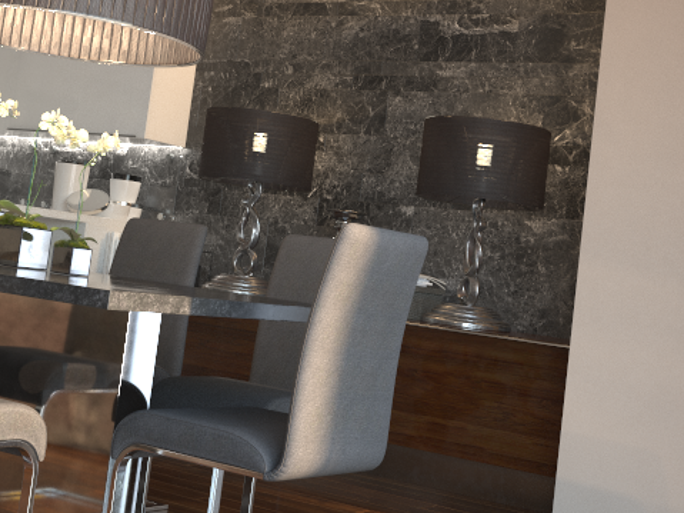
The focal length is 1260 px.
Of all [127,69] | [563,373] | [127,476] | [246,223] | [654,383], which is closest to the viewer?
[127,476]

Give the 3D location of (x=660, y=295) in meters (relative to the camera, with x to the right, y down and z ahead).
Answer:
(1.19, 0.14, 4.70)

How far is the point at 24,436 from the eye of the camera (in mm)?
2774

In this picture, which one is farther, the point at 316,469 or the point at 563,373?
the point at 563,373

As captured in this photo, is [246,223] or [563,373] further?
[246,223]

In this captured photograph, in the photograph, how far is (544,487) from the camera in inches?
204

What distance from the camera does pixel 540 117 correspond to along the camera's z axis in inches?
238

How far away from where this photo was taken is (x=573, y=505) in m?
4.81

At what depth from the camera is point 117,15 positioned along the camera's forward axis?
3159 mm

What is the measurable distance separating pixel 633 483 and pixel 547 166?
164 centimetres

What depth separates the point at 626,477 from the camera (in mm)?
4719

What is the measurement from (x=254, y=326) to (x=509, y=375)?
52.5 inches

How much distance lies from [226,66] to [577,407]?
10.6 ft

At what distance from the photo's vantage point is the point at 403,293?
2.96 meters

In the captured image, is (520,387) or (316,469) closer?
(316,469)

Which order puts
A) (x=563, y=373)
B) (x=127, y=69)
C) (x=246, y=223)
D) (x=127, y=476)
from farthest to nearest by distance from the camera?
(x=127, y=69)
(x=246, y=223)
(x=563, y=373)
(x=127, y=476)

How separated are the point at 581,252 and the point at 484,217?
1345mm

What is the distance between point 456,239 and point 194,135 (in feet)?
5.98

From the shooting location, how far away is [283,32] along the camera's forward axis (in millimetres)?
6928

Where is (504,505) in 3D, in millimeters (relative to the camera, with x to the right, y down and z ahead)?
(668, 1017, 5259)

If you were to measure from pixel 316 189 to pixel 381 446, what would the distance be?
3.81 meters

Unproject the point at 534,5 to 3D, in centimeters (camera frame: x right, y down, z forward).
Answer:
(95, -124, 611)

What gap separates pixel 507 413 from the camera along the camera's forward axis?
5260mm
